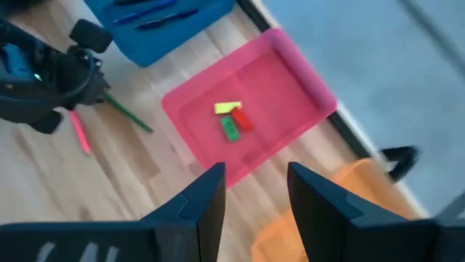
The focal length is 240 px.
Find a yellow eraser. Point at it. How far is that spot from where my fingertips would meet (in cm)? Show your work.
Where the fingertips would meet: at (260, 172), depth ≈ 10.9 cm
Yellow eraser: at (223, 108), depth ≈ 45.3 cm
Forward = object depth - fingertip depth = 45.3 - 10.9 = 34.4 cm
Right of the fingertips ≈ -3.7 cm
Down from the fingertips ≈ -6.4 cm
Total distance = √(forward² + right² + down²) = √(34.4² + (-3.7)² + (-6.4)²) = 35.2 cm
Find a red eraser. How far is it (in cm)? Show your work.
Position in the image: (241, 118)
Opposite edges: (233, 109), (250, 129)
Span in pixels = √((250 - 233)² + (129 - 109)²) = 26 px
Physical span ≈ 5.1 cm
Depth = focal length · physical span / span in pixels = 240 · 5.1 / 26 = 47.1 cm
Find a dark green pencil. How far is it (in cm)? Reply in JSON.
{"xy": [125, 110], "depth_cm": 45.2}
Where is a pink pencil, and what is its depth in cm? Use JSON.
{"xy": [75, 117], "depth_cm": 44.3}
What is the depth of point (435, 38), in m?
1.526
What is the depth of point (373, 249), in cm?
5.0
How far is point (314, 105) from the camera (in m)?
0.469
